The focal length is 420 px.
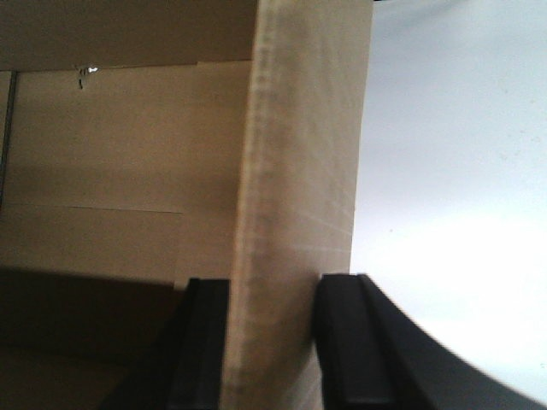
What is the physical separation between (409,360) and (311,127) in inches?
1.86

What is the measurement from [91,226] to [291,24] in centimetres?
36.7

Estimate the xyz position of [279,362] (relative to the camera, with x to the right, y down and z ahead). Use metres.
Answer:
(0.001, 0.032, 0.079)

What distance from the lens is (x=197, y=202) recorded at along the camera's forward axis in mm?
366

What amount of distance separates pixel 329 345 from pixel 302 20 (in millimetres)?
61

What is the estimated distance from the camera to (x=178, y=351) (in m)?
0.080

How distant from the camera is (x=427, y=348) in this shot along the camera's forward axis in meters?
0.074

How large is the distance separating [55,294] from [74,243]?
4.7 cm

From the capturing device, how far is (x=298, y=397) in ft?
0.316

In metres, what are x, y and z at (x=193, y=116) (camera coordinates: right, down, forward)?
(-0.070, -0.064, 0.376)

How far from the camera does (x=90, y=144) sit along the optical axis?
40.4cm

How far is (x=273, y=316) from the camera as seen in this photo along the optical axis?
2.90 inches

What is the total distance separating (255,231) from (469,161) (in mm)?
383

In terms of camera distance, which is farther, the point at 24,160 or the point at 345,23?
the point at 24,160

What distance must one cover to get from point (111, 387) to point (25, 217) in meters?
0.195

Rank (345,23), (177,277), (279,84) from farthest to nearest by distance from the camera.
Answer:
1. (177,277)
2. (345,23)
3. (279,84)

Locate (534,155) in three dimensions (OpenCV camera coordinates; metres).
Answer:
(0.231, -0.030, 0.384)

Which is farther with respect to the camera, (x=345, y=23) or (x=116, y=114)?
(x=116, y=114)

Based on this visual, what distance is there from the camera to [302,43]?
0.078 m

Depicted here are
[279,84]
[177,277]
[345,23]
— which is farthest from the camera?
[177,277]

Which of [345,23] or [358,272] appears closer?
[345,23]

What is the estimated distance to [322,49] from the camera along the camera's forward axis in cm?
9.4

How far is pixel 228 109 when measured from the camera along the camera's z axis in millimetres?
369
